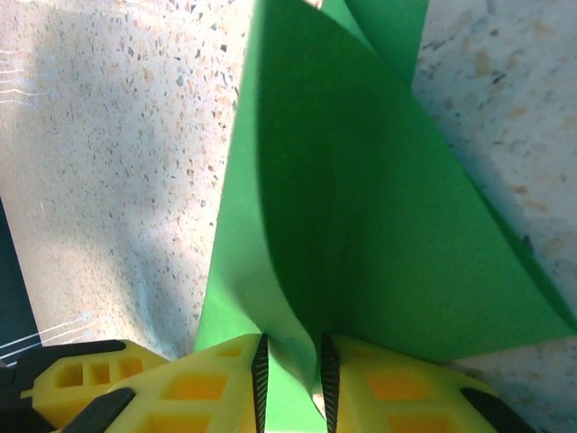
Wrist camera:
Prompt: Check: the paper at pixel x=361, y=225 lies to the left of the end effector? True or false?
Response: False

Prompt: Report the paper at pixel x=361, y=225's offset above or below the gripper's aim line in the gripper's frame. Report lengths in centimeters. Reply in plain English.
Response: Go 3.7 centimetres up.

